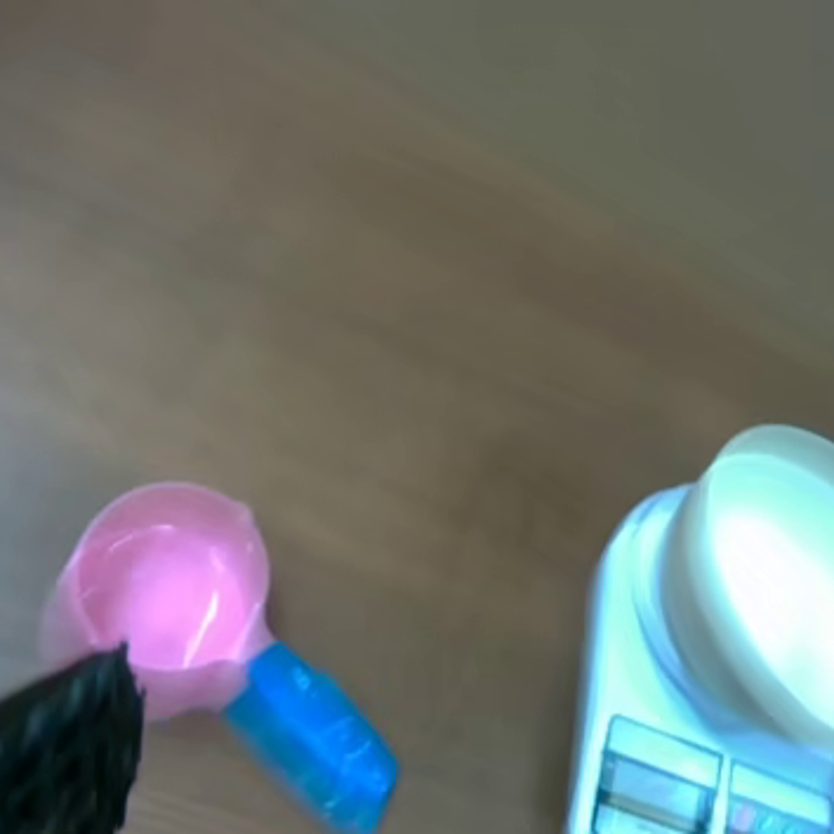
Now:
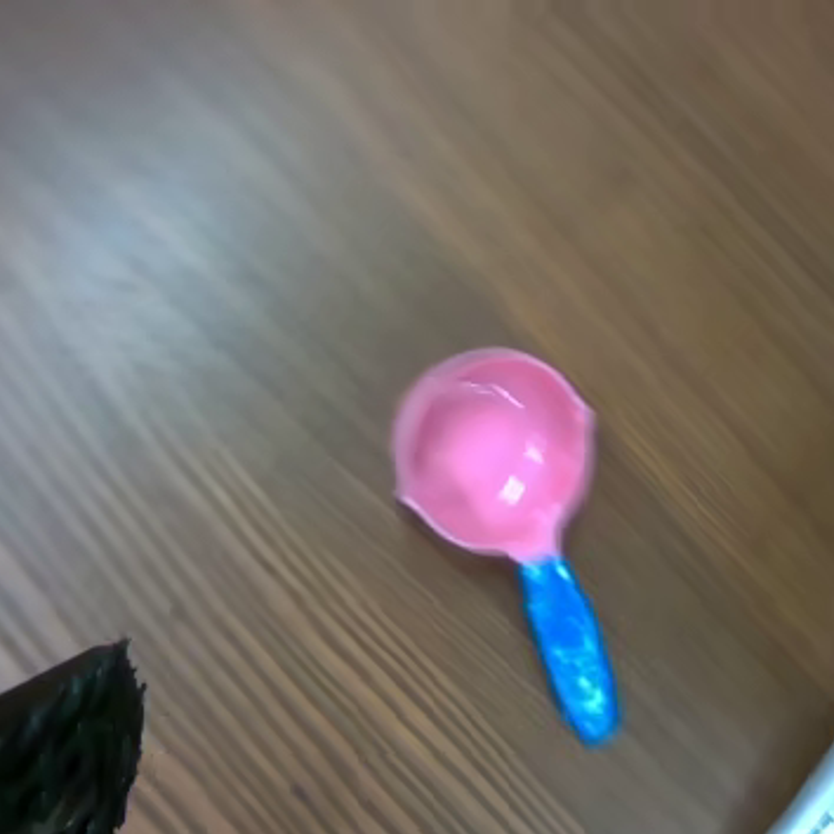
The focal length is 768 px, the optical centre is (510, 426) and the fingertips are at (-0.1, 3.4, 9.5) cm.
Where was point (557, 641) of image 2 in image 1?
[304, 720]
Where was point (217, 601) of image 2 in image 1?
out of view
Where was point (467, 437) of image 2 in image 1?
[152, 583]
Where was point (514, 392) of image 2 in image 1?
[174, 521]
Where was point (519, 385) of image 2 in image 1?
[172, 511]
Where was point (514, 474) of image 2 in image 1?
[214, 592]
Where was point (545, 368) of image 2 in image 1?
[186, 487]
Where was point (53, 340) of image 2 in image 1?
out of view
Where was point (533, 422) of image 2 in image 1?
[204, 539]
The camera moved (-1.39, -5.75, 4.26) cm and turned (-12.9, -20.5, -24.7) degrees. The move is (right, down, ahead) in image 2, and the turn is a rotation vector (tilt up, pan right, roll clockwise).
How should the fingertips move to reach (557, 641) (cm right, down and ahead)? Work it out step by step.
Match in image 1: (304, 720)
Lens distortion: small
Without the rotation = (304, 720) rotated by (12.9, 20.5, 24.7) degrees = (521, 484)
Shift in y = 484 - 641 = -157 px
Pixels from centre = 484 - 426 = 58 px
Depth = (focal length * move down - pixels from centre * move ahead) / shift = (768 * (-5.75) - 58 * 4.26) / (-157) = (-4416 - 247.08) / (-157) = -4663.08 / (-157) = 29.7 cm
Right of the camera = (x - centre x) * depth / focal length = (557 - 510) * 29.7 / 768 = 1.8 cm
Down from the camera = (y - centre y) * depth / focal length = (641 - 426) * 29.7 / 768 = 8.3 cm
Offset = (right, down, depth) - fingertips = (1.8, 8.3, 29.7) - (-0.1, 3.4, 9.5) = (1.9, 4.9, 20.2) cm
Would closing now pinch that exact spot? no
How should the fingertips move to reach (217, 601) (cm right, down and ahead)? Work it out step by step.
Match in image 1: out of view, so can't triangulate
Estimated depth ≈ 27.8 cm
Right of the camera = (x - centre x) * depth / focal length = (217 - 510) * 27.8 / 768 = -10.6 cm
Down from the camera = (y - centre y) * depth / focal length = (601 - 426) * 27.8 / 768 = 6.3 cm
Offset = (right, down, depth) - fingertips = (-10.6, 6.3, 27.8) - (-0.1, 3.4, 9.5) = (-10.5, 2.9, 18.3) cm
Would closing now pinch that exact spot? no
